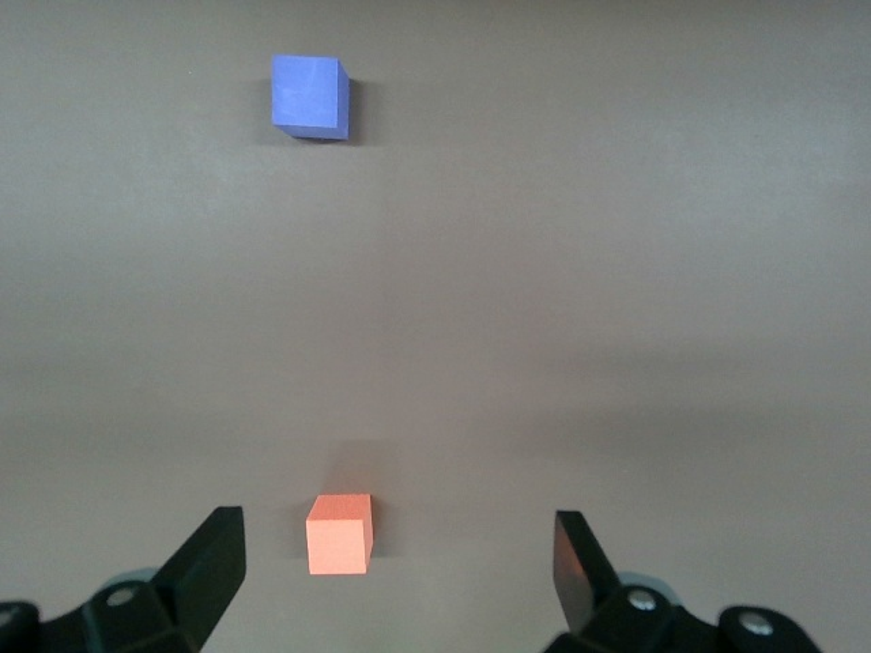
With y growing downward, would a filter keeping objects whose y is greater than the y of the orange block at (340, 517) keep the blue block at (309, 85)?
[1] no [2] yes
1
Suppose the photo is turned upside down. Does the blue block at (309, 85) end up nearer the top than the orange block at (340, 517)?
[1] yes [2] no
2
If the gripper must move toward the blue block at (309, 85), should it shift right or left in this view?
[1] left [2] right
1
